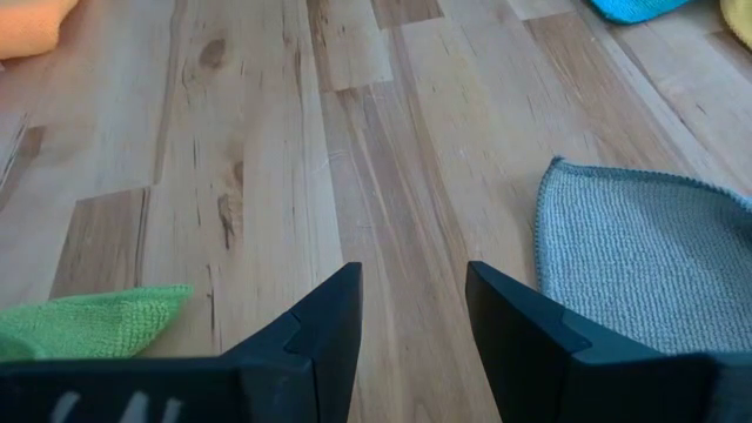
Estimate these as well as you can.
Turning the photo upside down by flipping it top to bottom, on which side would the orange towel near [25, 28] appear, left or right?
Left

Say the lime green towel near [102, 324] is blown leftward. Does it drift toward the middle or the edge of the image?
The edge

